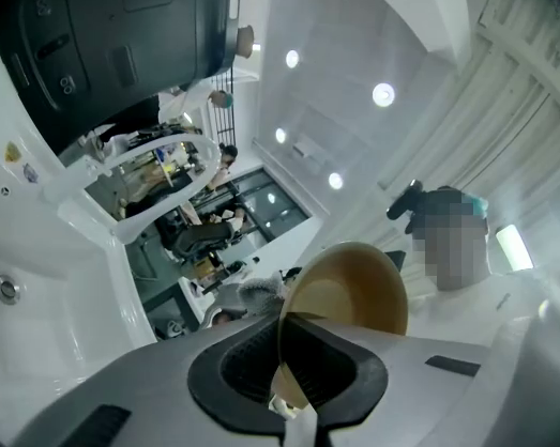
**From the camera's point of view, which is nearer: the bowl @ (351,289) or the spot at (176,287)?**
The bowl @ (351,289)

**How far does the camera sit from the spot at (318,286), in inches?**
Approx. 5.3 in

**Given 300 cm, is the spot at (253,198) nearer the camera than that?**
Nope

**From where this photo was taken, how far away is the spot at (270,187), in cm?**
Approx. 616.2 cm

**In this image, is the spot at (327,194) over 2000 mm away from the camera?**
Yep

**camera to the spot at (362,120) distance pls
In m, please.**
Approx. 3.216 m

